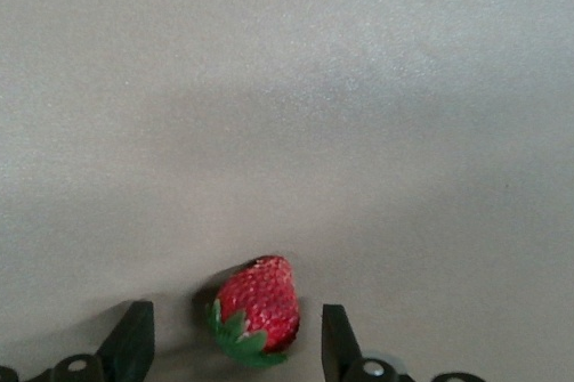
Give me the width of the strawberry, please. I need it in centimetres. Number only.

3.0

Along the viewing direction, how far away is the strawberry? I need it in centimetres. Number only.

14.3

